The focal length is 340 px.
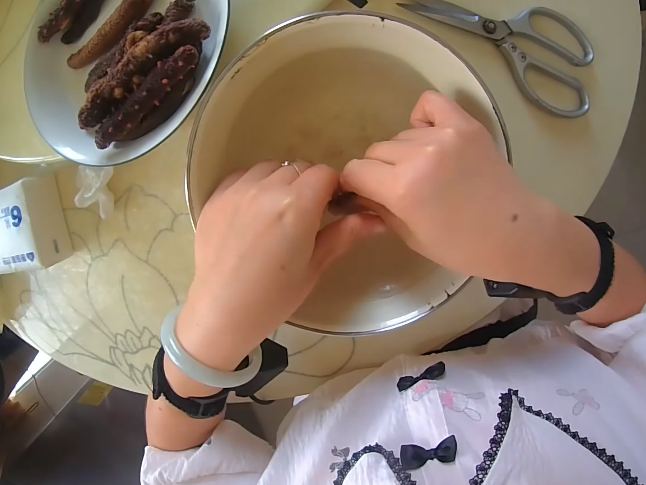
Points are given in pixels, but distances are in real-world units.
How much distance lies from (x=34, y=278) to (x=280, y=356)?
333 mm

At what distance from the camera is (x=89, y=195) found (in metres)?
0.259

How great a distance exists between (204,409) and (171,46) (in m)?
0.249

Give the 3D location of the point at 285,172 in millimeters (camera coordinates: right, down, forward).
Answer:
(-22, -41, 200)

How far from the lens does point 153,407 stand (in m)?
0.258

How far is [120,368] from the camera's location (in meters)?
0.346

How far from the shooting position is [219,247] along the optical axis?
0.183m

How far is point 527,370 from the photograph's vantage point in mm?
213

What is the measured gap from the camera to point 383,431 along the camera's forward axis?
21.7 centimetres

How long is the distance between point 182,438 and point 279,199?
24.1 cm

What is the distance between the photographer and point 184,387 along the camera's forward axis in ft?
0.702

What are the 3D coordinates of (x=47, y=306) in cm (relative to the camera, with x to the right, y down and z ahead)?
(-34.6, 8.9, 32.8)

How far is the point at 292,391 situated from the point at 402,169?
0.907 feet

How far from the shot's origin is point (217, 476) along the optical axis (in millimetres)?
241

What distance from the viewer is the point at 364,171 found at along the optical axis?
189 mm

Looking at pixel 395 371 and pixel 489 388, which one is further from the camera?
pixel 395 371

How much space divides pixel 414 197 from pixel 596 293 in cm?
16.6

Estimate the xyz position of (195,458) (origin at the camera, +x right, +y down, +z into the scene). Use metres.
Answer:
(-0.102, 0.184, 0.233)

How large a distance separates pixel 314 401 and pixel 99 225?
0.272 m
